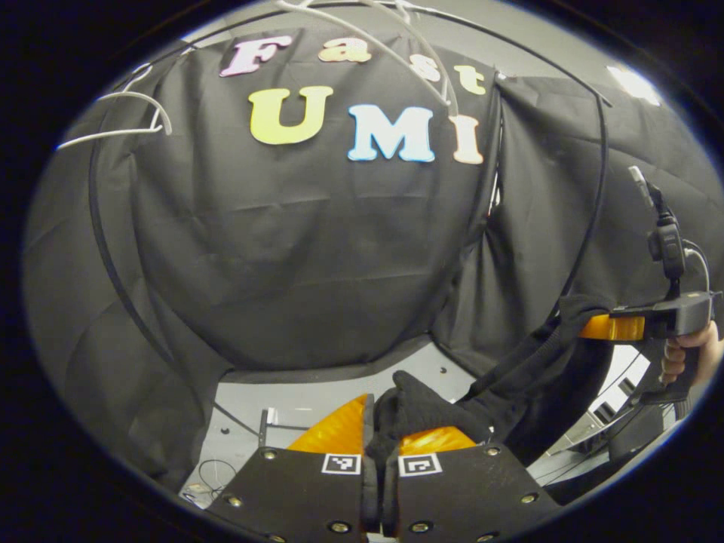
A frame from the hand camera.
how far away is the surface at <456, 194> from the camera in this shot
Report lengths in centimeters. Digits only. 103.9
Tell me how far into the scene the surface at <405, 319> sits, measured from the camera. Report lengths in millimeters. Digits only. 1277
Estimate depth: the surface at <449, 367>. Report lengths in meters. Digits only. 1.308
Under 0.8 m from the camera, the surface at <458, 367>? No
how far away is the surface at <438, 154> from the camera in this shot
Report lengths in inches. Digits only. 36.2
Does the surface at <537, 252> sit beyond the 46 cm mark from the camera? Yes
